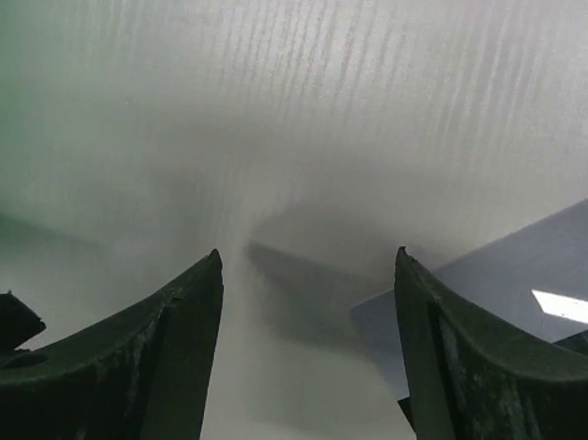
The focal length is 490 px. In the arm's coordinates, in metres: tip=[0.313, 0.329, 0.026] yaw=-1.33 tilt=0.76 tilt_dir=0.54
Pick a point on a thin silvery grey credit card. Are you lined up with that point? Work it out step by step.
Thin silvery grey credit card: pixel (572, 280)
Spot straight below the gripper: (318, 260)
Error right in the picture ≈ 0.077 m
Error up in the picture ≈ -0.002 m
Picture right, in the arm's axes = (cos(yaw), sin(yaw)) = (cos(-1.33), sin(-1.33)) = (0.238, -0.971)
Picture up, in the arm's axes = (-sin(yaw), cos(yaw)) = (0.971, 0.238)
Move = error right × picture right + error up × picture up = 0.077 × (0.238, -0.971) + (-0.002) × (0.971, 0.238) = (0.016, -0.075) m
Goal = tip + move = (0.313, 0.329) + (0.016, -0.075) = (0.329, 0.254) m
Length of the move = √(0.016² + (-0.075)²) = 0.077 m
Lined up (within 0.02 m)? 0.077 ≥ 0.02, so no
